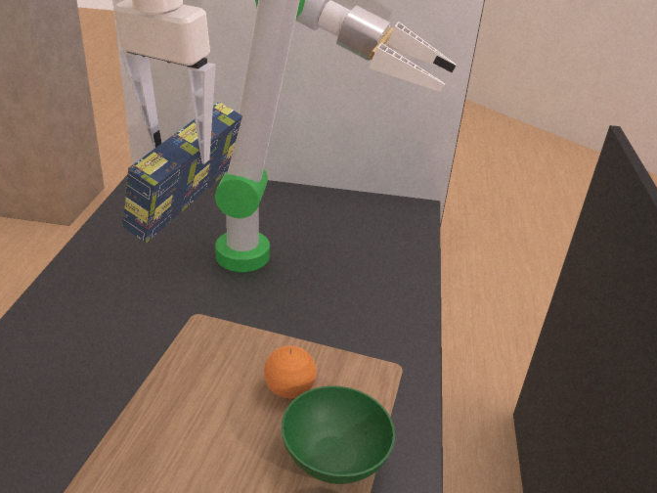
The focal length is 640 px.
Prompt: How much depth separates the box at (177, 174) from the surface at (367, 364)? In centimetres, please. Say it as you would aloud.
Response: twenty-seven centimetres

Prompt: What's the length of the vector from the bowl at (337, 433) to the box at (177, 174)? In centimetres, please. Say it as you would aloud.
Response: forty-one centimetres

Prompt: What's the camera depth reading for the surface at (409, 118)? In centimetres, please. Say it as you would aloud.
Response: one hundred thirty-five centimetres

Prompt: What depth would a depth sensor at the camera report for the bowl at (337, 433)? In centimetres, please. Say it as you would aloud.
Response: eighty-seven centimetres

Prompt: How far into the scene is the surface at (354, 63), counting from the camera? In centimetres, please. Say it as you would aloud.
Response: one hundred thirty centimetres

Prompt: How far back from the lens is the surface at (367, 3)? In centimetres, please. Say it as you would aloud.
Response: one hundred twenty-three centimetres

